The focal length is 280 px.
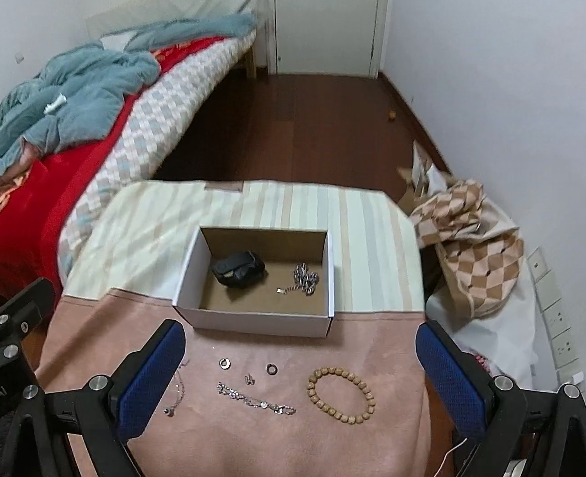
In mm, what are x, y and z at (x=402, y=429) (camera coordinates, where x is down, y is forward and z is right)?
(225, 258, 128)

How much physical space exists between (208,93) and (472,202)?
101.1cm

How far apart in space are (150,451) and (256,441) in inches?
5.42

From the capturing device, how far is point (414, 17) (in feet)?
3.901

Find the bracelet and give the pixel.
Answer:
[341, 393]

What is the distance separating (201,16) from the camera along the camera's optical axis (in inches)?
59.36

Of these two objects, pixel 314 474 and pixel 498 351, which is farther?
pixel 498 351

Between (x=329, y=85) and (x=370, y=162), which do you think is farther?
(x=329, y=85)

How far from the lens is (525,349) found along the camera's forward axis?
49.3 centimetres

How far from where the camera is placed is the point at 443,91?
3.591 ft

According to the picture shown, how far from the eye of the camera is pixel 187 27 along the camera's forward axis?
4.487ft

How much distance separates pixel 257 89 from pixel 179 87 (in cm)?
117.9

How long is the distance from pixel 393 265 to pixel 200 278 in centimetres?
27.9

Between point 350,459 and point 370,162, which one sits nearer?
point 350,459

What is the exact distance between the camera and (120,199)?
0.488 meters

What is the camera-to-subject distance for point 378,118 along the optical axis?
1575mm

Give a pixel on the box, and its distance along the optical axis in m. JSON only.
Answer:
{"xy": [256, 320], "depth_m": 0.301}

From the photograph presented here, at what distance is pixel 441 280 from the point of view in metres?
0.733

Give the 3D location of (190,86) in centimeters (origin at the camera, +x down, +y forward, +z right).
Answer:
(-54.7, 86.0, -37.1)
